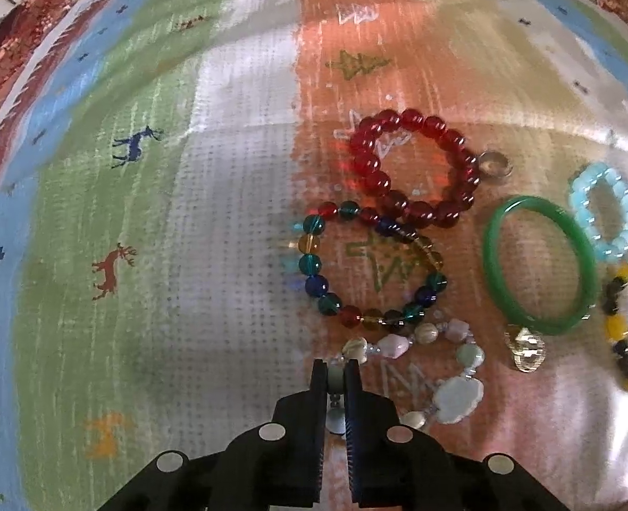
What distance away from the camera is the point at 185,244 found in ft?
0.48

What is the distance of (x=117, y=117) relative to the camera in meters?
0.18

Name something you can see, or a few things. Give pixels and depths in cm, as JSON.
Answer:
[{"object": "striped cloth", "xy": [127, 239], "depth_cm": 15.0}]

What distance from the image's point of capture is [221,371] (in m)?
0.12

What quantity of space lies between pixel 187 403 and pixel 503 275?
0.15 meters

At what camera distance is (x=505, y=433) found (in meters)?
0.11

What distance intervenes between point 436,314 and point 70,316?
0.18m

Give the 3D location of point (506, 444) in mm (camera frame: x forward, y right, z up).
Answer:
(107, 84, -81)

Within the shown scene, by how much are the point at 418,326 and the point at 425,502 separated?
8.5 cm

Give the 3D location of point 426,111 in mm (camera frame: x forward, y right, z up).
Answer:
(171, 64, 86)

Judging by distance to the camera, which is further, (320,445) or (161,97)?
(161,97)

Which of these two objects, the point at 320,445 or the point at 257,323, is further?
the point at 257,323

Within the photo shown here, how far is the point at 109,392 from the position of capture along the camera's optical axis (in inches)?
4.79

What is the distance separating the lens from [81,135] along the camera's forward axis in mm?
185

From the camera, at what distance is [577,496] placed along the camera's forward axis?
0.09 metres

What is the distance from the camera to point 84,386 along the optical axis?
4.85 inches

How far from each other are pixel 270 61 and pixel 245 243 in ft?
0.44

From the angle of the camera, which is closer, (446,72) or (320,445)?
(320,445)
